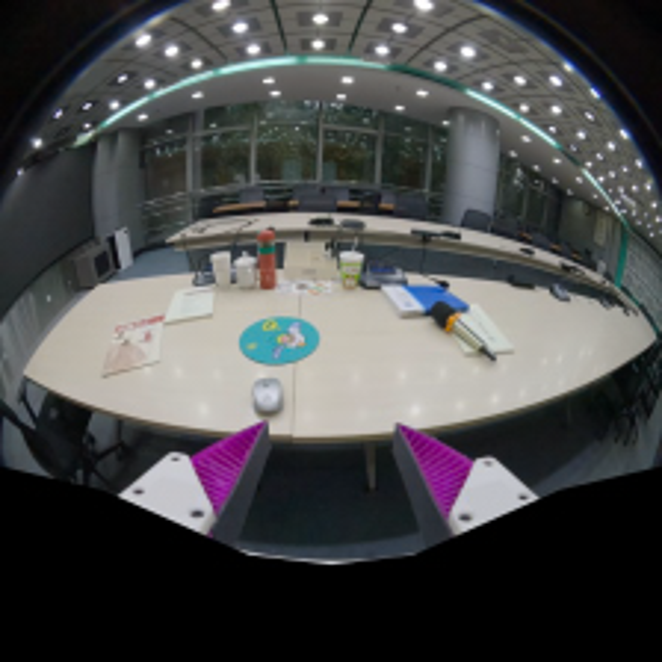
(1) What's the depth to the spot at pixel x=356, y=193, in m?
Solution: About 4.888 m.
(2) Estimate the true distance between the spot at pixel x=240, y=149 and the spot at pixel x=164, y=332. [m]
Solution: Close to 5.172 m.
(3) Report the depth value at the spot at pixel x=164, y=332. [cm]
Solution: Around 69.7 cm.
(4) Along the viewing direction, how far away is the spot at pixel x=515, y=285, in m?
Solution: Approximately 1.204 m.
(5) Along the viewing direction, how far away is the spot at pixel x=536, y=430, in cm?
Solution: Approximately 121.0 cm.
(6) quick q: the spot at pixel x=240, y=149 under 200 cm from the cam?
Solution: No.
